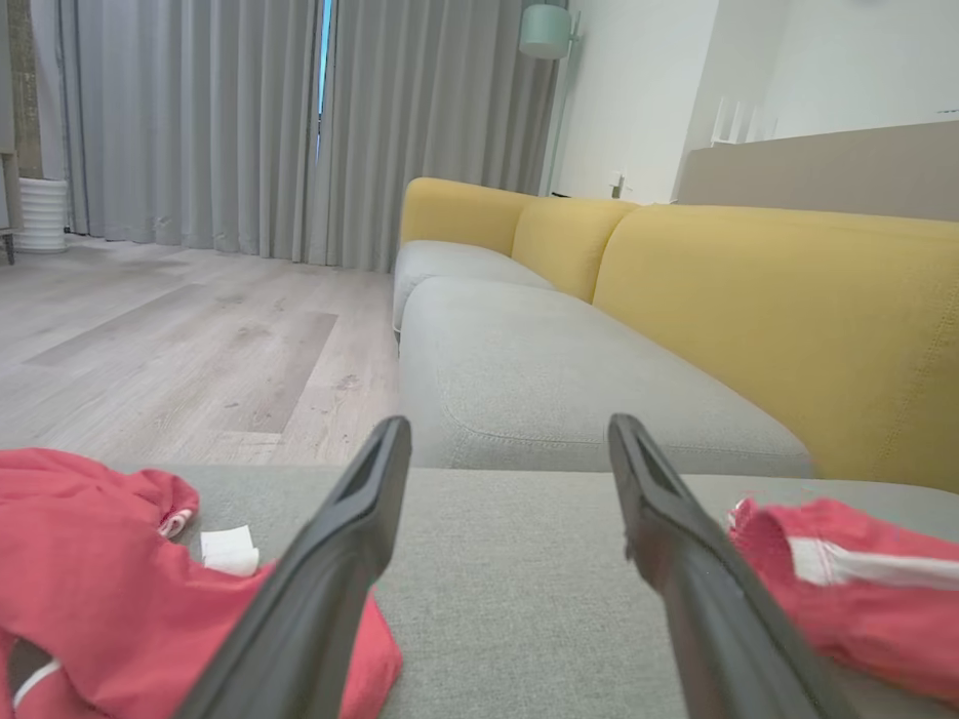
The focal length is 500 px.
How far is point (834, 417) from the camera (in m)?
0.739
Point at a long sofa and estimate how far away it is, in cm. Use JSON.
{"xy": [546, 381], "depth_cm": 70.5}
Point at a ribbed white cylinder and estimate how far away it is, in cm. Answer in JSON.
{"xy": [41, 212], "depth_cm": 230.7}
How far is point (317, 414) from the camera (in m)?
1.278
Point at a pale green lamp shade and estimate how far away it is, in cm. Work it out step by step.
Location: (546, 30)
Opposite edges: (519, 30), (572, 32)
Span in the image = √((572 − 519)² + (32 − 30)²) = 53 px
Real span ≈ 29.6 cm
Depth = focal length × real span / span in the image = 500 × 29.6 / 53 = 279.2 cm
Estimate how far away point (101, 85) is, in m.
2.755
